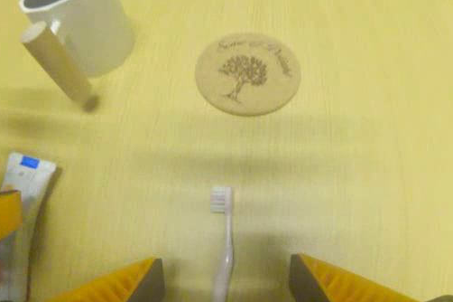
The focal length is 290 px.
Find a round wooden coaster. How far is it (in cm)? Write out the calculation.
Location: (246, 66)
Edge pixels: (195, 74), (300, 74)
Size in the image = 300 - 195 = 105 px
Actual size: about 9.6 cm
Distance = focal length * actual size / size in the image = 290 * 9.6 / 105 = 26.5 cm
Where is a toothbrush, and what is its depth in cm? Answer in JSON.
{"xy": [222, 193], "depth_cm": 20.9}
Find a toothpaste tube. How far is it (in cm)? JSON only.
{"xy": [30, 173], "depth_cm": 19.9}
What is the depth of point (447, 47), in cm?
26.5
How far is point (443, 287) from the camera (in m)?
0.158
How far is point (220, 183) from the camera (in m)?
0.214
